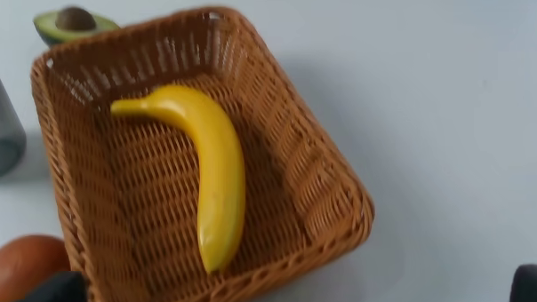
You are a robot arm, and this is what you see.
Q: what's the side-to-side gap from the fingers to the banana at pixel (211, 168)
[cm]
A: Close to 5.7 cm to the left.
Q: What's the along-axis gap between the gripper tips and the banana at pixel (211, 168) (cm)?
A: Approximately 28.0 cm.
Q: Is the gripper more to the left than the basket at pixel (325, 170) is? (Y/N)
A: Y
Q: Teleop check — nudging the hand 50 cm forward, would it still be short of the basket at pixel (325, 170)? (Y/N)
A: N
